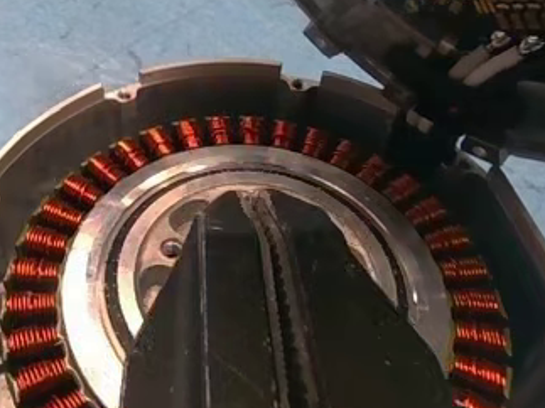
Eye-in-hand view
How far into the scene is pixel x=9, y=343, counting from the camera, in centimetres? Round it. 10 cm
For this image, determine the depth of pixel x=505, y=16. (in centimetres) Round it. 10 cm
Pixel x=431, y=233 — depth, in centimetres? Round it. 12 cm
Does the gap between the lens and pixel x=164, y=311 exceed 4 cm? yes
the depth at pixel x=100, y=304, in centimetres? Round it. 11 cm
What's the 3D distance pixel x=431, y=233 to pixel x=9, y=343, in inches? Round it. 3 in
